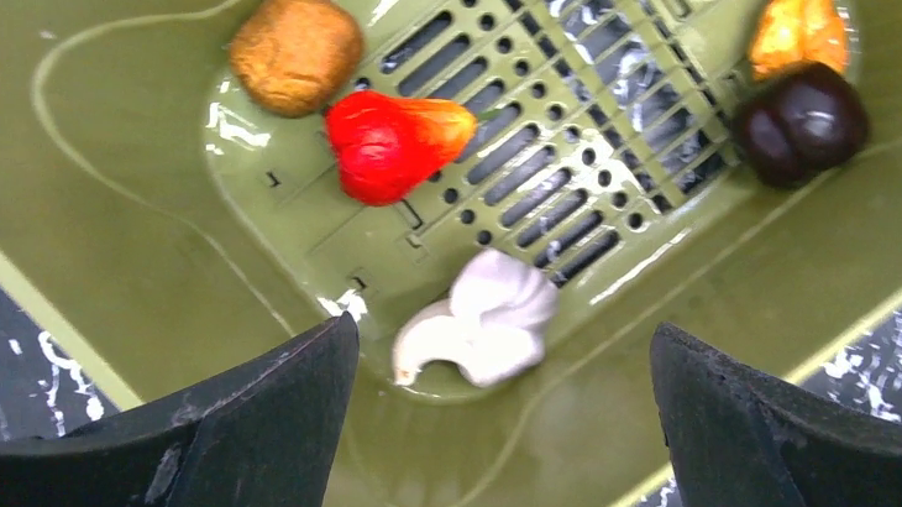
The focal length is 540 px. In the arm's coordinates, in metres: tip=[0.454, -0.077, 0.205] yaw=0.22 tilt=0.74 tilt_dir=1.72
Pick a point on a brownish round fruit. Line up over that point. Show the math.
Brownish round fruit: at (297, 46)
Where the gripper would land: (490, 263)
Gap right in the image ≈ -0.094 m
Gap up in the image ≈ 0.108 m
Image right, in the arm's axes = (cos(yaw), sin(yaw)) = (cos(0.22), sin(0.22)) = (0.976, 0.218)
Image up, in the arm's axes = (-sin(yaw), cos(yaw)) = (-0.218, 0.976)
Move = gap right × image right + gap up × image up = -0.094 × (0.976, 0.218) + 0.108 × (-0.218, 0.976) = (-0.115, 0.085) m
Goal = tip + move = (0.454, -0.077) + (-0.115, 0.085) = (0.339, 0.008) m
Length of the move = √((-0.115)² + 0.085²) = 0.143 m
Lined up before the move (within 0.02 m)? 0.143 ≥ 0.02, so no
